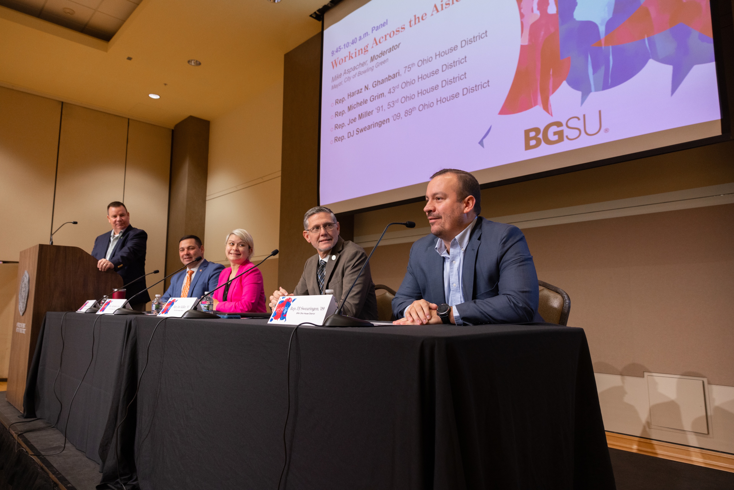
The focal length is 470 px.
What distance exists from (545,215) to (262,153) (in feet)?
10.6

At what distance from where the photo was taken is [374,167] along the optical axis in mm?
3059

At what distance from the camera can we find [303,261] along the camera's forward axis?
3.60 m

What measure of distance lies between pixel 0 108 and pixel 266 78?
2702 millimetres

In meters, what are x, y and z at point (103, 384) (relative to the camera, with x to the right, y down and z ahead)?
(-0.96, 0.51, 1.71)

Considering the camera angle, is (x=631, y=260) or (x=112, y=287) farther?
(x=112, y=287)

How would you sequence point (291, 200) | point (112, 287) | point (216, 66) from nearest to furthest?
point (112, 287) → point (291, 200) → point (216, 66)

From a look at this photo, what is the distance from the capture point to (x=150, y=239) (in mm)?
5547

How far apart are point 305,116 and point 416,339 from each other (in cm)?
332

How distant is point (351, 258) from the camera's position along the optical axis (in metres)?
2.08

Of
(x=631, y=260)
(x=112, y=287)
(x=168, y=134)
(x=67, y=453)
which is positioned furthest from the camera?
(x=168, y=134)

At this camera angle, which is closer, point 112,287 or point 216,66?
point 112,287

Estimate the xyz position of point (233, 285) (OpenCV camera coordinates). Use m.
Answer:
(-0.73, 0.22, 2.53)

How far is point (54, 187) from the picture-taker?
4.96 metres

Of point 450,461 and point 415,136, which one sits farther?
point 415,136

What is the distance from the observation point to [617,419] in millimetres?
2266

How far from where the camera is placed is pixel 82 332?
1.99m

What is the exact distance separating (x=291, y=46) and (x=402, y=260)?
225 cm

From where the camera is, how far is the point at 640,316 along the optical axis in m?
2.21

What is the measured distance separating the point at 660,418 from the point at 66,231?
5448mm

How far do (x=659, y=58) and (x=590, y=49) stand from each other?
0.29m

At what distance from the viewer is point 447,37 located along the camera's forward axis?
271 centimetres

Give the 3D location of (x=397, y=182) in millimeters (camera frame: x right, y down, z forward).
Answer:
(192, -387, 2908)
